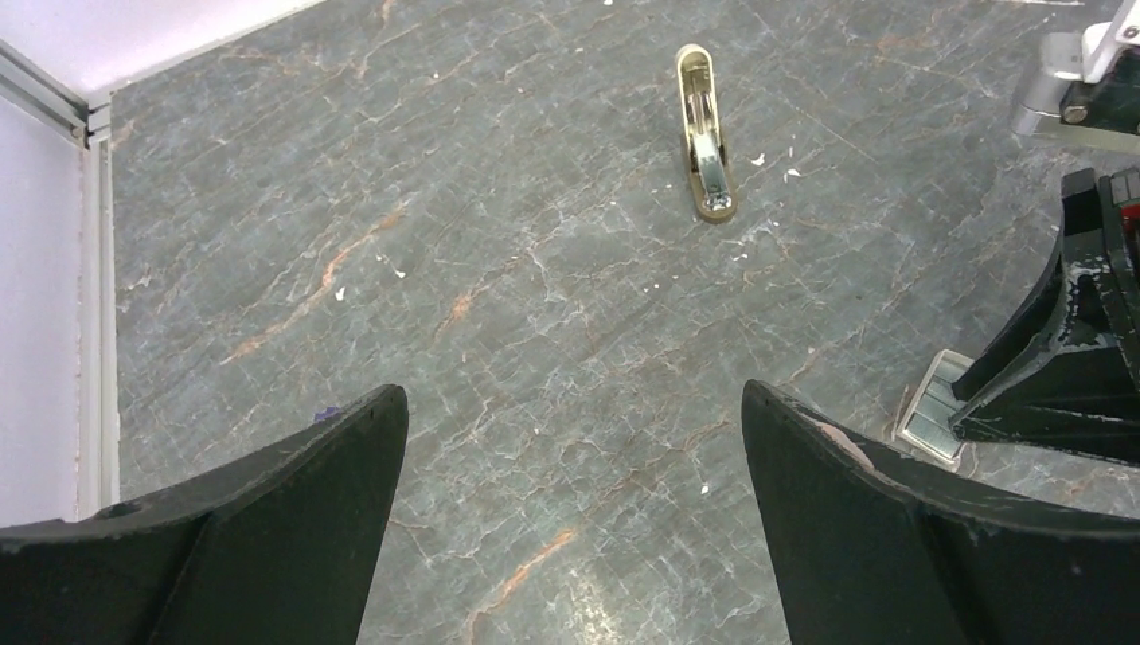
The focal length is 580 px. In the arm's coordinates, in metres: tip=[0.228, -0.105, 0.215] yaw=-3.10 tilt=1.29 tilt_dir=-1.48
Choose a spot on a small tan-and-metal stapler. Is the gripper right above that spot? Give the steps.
Small tan-and-metal stapler: pixel (705, 135)
Spot straight below the gripper: (639, 492)
Offset right in the image ≈ 0.058 m
Offset up in the image ≈ 0.226 m
Image right, in the arm's axes = (cos(yaw), sin(yaw)) = (cos(-3.10), sin(-3.10)) = (-0.999, -0.042)
Image up, in the arm's axes = (-sin(yaw), cos(yaw)) = (0.042, -0.999)
Move = offset right × image right + offset up × image up = 0.058 × (-0.999, -0.042) + 0.226 × (0.042, -0.999) = (-0.048, -0.228) m
New position = tip + move = (0.228, -0.105) + (-0.048, -0.228) = (0.180, -0.333) m
Distance to move = √((-0.048)² + (-0.228)²) = 0.233 m
Lined up (within 0.02 m)? 0.233 ≥ 0.02, so no
